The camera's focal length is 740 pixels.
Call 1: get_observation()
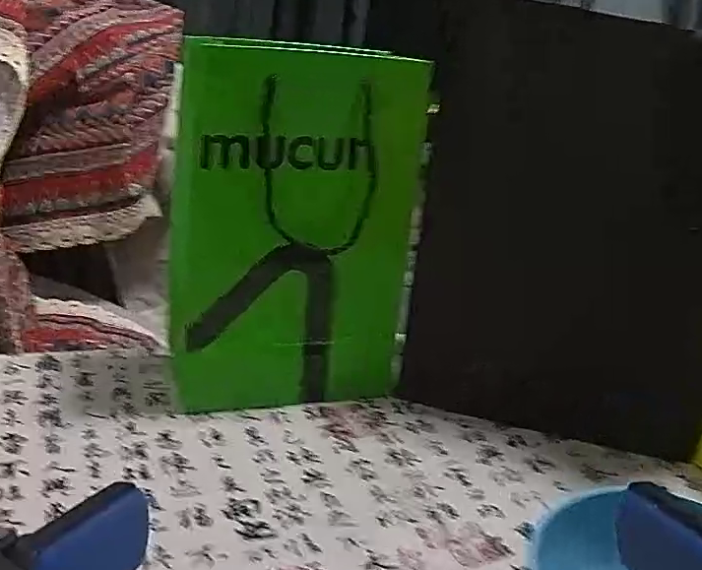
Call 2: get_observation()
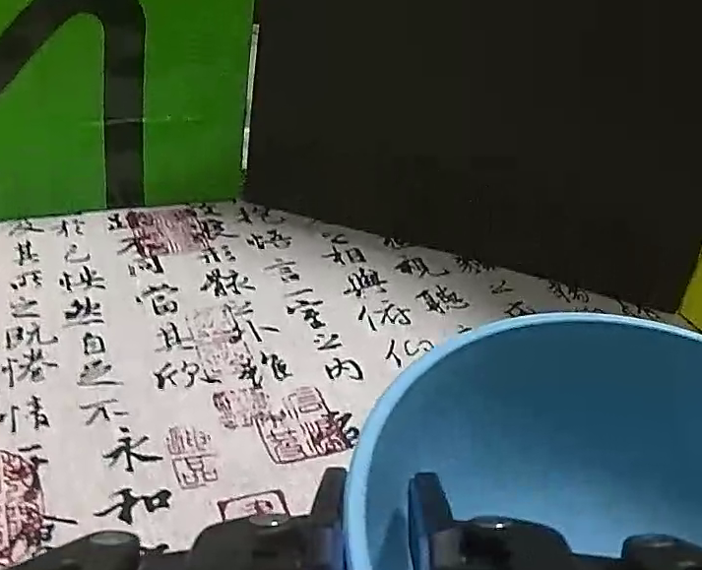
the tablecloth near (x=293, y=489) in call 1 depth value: 491 millimetres
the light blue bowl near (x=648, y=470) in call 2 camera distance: 199 millimetres
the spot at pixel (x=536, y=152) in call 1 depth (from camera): 531 millimetres
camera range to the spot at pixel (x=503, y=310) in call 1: 574 millimetres
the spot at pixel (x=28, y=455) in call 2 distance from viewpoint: 251 millimetres
